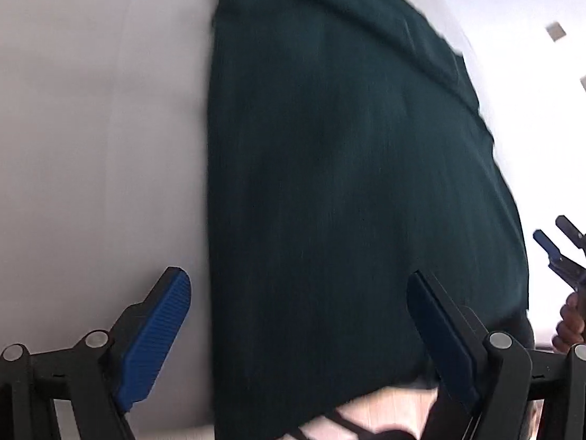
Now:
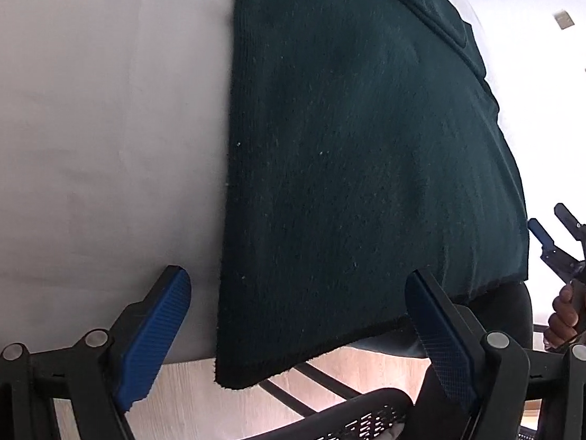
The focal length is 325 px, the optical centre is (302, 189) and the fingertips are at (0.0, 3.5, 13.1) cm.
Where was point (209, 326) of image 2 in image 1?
[206, 386]
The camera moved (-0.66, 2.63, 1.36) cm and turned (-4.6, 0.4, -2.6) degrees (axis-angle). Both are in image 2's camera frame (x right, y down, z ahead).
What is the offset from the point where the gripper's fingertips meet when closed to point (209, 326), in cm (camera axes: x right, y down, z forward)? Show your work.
Match in image 1: (206, 386)
Lens distortion: too large to triangulate
Estimated depth ≈ 12.0 cm
Right of the camera ≈ -3.8 cm
Down from the camera ≈ 5.6 cm
From the fingertips = (right, down, depth) - fingertips = (-3.8, 5.6, 12.0) - (0.0, 3.5, 13.1) = (-3.8, 2.1, -1.1) cm
Would the fingertips close on that exact spot? maybe
